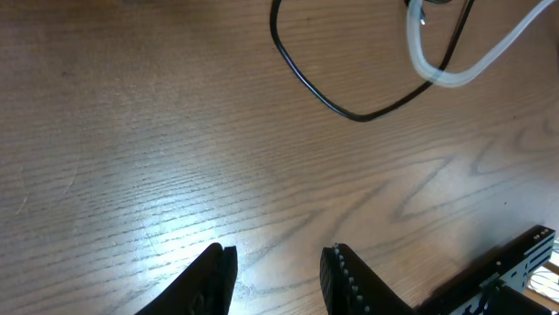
<question>Quick one: depth of the spot at (543, 166)? Tell me briefly.</question>
<answer>18.6 inches, roughly.</answer>
<question>Say whether the spot at (447, 68) sits closer to the lens than the spot at (187, 72) does.</question>
<answer>No</answer>
<question>Compute the norm of the vector from the spot at (543, 166) to the spot at (187, 72). Tell me briefly.</question>
<answer>About 22.3 inches, straight-line.</answer>
<question>Depth to the spot at (63, 6), please. Tell me briefly.</question>
<answer>Maybe 6.3 inches.</answer>
